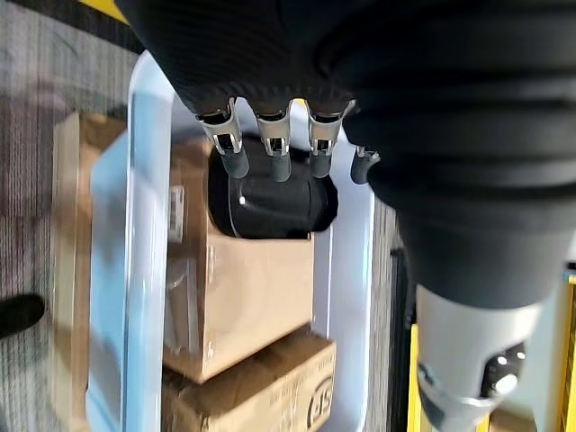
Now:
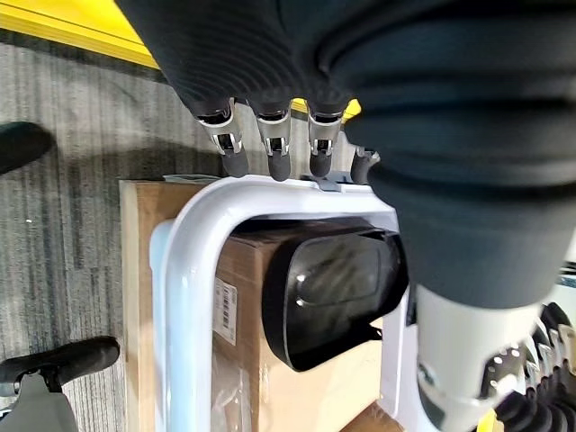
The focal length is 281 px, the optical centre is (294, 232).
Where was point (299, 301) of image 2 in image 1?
[241, 199]
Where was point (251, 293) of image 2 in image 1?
[199, 186]
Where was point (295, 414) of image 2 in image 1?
[237, 307]
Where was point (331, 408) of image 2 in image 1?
[268, 313]
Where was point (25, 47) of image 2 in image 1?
out of view
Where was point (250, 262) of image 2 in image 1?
[199, 158]
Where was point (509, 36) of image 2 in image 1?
on the gripper
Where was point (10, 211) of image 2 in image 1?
out of view
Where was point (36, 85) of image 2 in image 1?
out of view
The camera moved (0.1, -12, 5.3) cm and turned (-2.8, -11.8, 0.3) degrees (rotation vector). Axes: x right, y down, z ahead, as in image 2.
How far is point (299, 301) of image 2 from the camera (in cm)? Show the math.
In image 1: (241, 199)
Lens distortion: small
With the camera's turn undone = (241, 199) rotated by (2.8, 11.8, -0.3) degrees = (299, 186)
Shift in y = 186 - 301 = -115 px
Pixels from centre = 186 - 232 = -46 px
Depth = (focal length · move down - pixels from centre · move ahead) / shift = (281 · (-12) - (-46) · 5.3) / (-115) = (-3372 - (-243.8)) / (-115) = -3128.2 / (-115) = 27.2 cm
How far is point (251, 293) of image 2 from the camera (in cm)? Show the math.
In image 1: (199, 186)
Lens distortion: small
With the camera's turn undone = (199, 186) rotated by (2.8, 11.8, -0.3) degrees = (259, 175)
Shift in y = 175 - 293 = -118 px
Pixels from centre = 175 - 232 = -57 px
Depth = (focal length · move down - pixels from centre · move ahead) / shift = (281 · (-12) - (-57) · 5.3) / (-118) = (-3372 - (-302.1)) / (-118) = -3069.9 / (-118) = 26.0 cm
